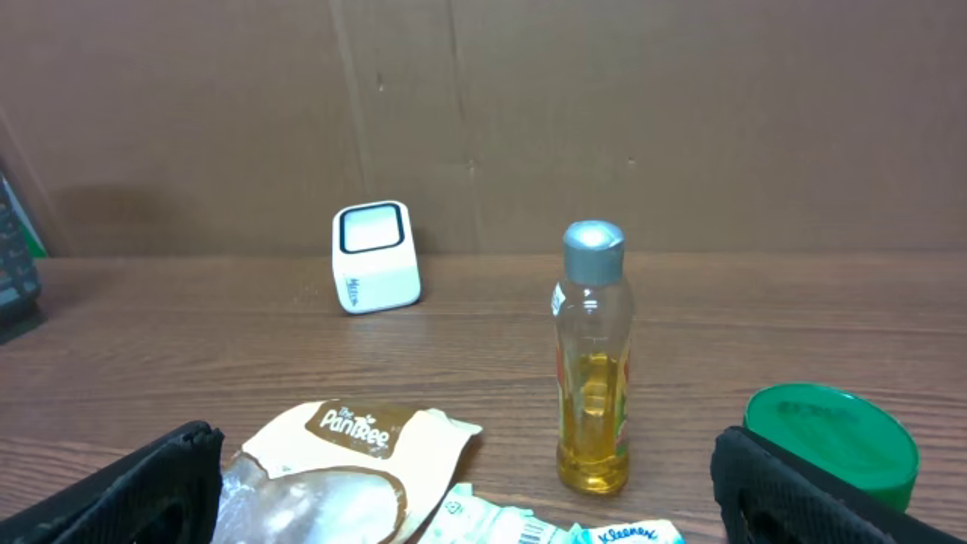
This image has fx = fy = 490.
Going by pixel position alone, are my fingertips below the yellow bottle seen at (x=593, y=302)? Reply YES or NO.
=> YES.
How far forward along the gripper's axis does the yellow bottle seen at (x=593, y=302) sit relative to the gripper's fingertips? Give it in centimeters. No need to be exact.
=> Approx. 15 centimeters.
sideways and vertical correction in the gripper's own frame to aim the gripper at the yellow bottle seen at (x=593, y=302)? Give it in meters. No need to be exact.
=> Shift 0.06 meters right and 0.05 meters down.
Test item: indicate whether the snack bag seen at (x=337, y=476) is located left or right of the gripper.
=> The snack bag seen at (x=337, y=476)? left.
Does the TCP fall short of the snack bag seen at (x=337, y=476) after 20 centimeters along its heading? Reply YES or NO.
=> NO.
